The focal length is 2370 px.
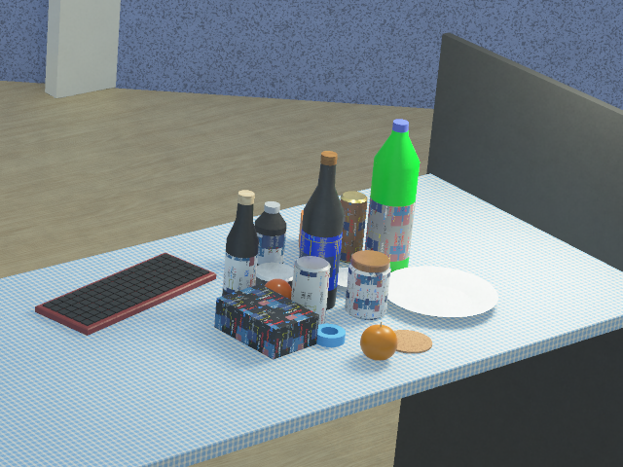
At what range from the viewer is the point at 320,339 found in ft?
14.069

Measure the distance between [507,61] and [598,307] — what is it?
0.602 meters

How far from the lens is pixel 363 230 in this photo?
4.619 meters

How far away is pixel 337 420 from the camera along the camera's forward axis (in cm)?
574.3

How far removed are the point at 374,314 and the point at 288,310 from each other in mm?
201

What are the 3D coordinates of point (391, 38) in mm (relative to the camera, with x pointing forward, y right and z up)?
(7671, 260, 631)

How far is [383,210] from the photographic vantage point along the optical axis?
14.838 feet

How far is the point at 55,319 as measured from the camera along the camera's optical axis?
4.286m

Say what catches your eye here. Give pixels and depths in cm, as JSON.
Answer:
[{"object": "can", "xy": [352, 224], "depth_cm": 459.7}, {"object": "coaster", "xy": [413, 341], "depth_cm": 433.0}]

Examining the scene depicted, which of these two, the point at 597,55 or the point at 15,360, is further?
the point at 597,55

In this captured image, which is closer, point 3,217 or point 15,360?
point 15,360

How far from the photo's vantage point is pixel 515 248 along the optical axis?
187.78 inches

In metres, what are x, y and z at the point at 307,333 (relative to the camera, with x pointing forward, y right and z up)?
(4.266, -0.008, -0.179)

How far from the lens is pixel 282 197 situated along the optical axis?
22.927ft

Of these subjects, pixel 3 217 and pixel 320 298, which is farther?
pixel 3 217

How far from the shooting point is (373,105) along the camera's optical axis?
775.6 centimetres

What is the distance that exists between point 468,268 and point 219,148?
107.10 inches

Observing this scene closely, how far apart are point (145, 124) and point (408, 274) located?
297.7 cm
